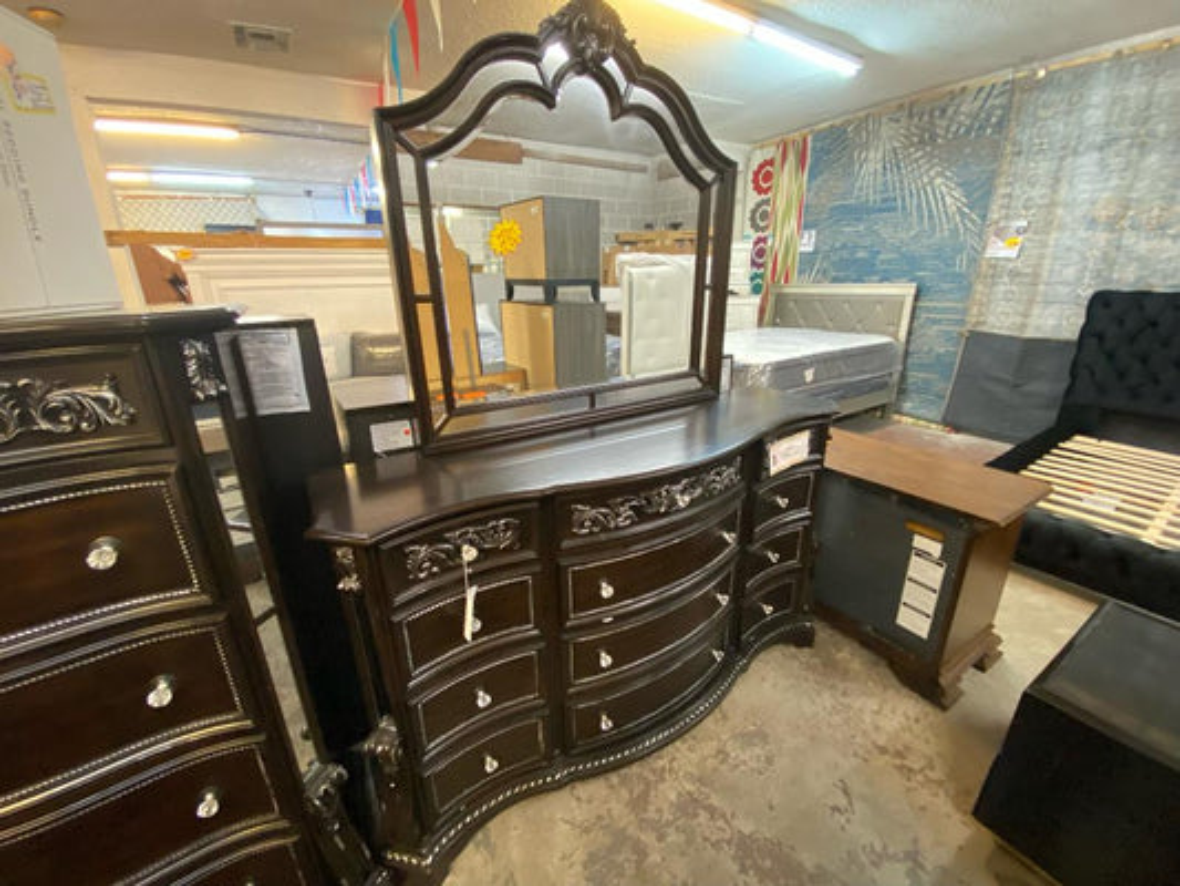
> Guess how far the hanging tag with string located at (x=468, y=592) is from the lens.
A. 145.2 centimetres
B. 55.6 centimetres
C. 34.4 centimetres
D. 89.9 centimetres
A
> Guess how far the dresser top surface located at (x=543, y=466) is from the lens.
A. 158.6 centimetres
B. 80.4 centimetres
A
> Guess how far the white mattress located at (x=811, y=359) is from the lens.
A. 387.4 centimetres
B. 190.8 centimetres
A
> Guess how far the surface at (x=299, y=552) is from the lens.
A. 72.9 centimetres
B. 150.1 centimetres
B
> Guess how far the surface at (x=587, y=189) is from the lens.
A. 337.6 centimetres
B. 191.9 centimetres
B
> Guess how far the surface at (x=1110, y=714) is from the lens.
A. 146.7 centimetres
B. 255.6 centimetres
A
